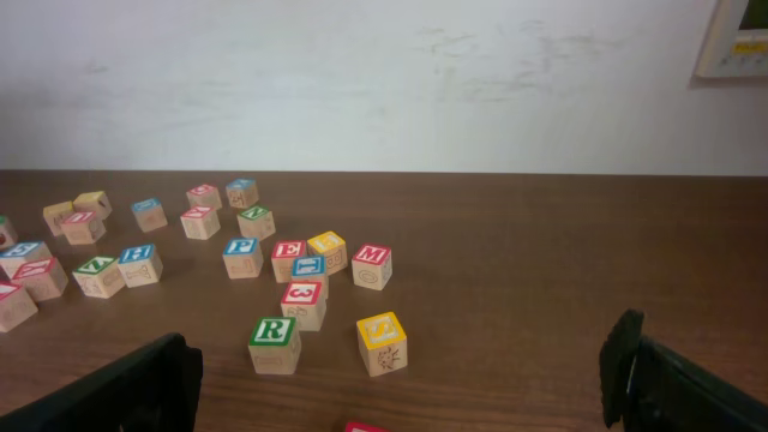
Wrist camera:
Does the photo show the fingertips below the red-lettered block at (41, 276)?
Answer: yes
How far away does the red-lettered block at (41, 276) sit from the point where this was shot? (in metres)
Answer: 0.380 metres
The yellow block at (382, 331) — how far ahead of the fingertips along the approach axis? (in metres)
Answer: 0.158 metres
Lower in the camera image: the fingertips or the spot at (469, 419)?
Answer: the spot at (469, 419)
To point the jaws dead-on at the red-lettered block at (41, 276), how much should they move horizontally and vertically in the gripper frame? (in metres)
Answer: 0.336 metres left and 0.142 metres down
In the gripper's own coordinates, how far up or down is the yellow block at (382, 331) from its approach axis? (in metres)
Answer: 0.130 metres down
